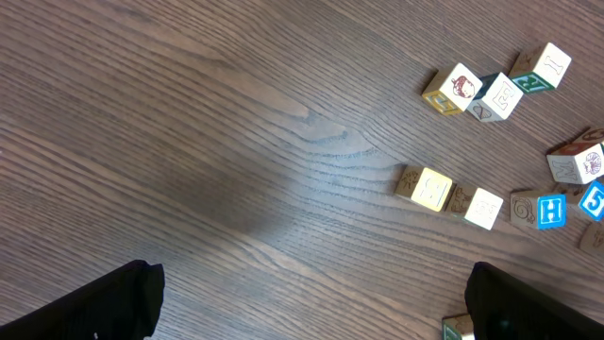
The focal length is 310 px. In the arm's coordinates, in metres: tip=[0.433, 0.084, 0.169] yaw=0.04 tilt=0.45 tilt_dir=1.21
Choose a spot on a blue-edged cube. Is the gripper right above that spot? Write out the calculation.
Blue-edged cube: at (538, 212)
Going straight down, the gripper lands at: (265, 200)
Error right in the image ≈ 0.251 m
Error up in the image ≈ -0.011 m
Image right, in the arm's axes = (cos(yaw), sin(yaw)) = (cos(0.04), sin(0.04)) = (0.999, 0.040)
Image up, in the arm's axes = (-sin(yaw), cos(yaw)) = (-0.040, 0.999)
Move = error right · image right + error up · image up = 0.251 · (0.999, 0.040) + (-0.011) · (-0.040, 0.999) = (0.251, -0.001) m
Target = tip + move = (0.433, 0.084) + (0.251, -0.001) = (0.684, 0.083) m
Length of the move = √(0.251² + (-0.001)²) = 0.251 m
Lined up (within 0.02 m)? 0.251 ≥ 0.02, so no
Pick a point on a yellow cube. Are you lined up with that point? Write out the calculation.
Yellow cube: at (425, 187)
Going straight down, the gripper lands at: (265, 200)
Error right in the image ≈ 0.133 m
Error up in the image ≈ 0.013 m
Image right, in the arm's axes = (cos(yaw), sin(yaw)) = (cos(0.04), sin(0.04)) = (0.999, 0.040)
Image up, in the arm's axes = (-sin(yaw), cos(yaw)) = (-0.040, 0.999)
Move = error right · image right + error up · image up = 0.133 · (0.999, 0.040) + 0.013 · (-0.040, 0.999) = (0.132, 0.018) m
Target = tip + move = (0.433, 0.084) + (0.132, 0.018) = (0.565, 0.102) m
Length of the move = √(0.132² + 0.018²) = 0.133 m
Lined up (within 0.02 m)? 0.133 ≥ 0.02, so no
